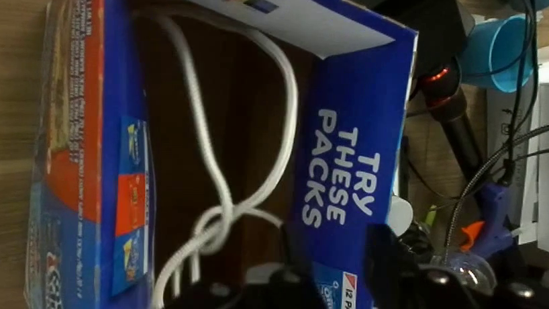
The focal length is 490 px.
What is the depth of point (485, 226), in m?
0.580
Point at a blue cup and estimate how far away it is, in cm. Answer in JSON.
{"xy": [496, 37], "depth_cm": 50.0}
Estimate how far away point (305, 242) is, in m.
0.333
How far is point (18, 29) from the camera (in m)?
0.373
